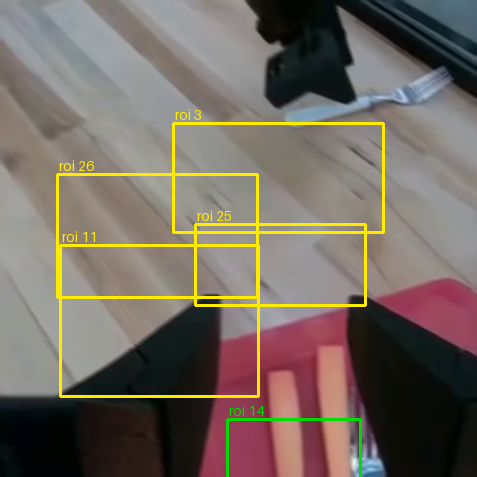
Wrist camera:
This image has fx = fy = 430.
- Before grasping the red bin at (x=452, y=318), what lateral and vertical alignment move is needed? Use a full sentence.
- The end effector points straight at the red bin at (x=452, y=318) after shifting 0.114 m right and 0.080 m down.
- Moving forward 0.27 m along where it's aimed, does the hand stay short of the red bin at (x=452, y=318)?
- No.
